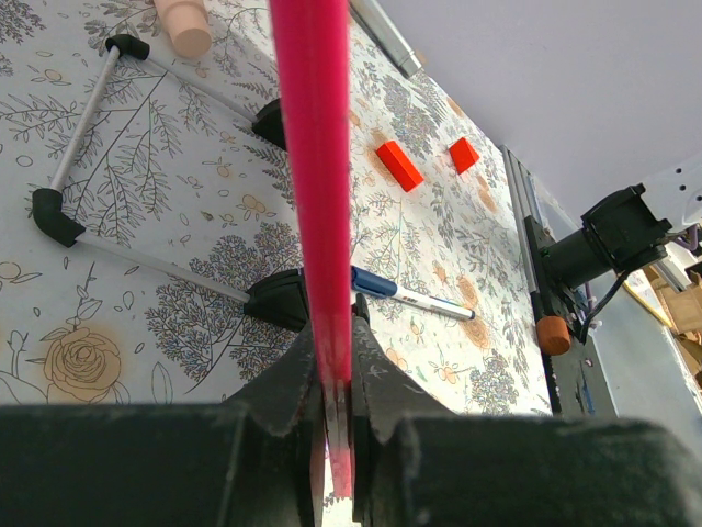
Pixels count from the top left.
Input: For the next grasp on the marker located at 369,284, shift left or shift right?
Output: Right
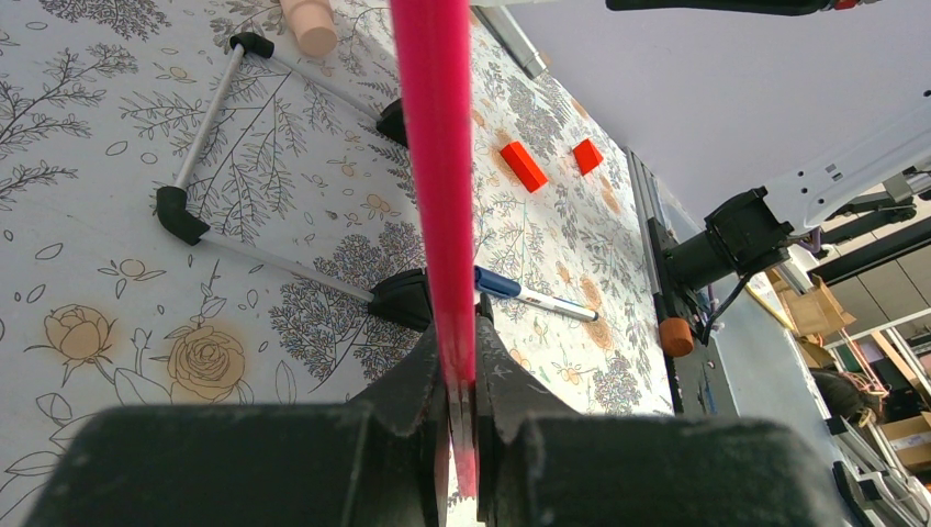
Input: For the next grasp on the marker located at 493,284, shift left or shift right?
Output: Right
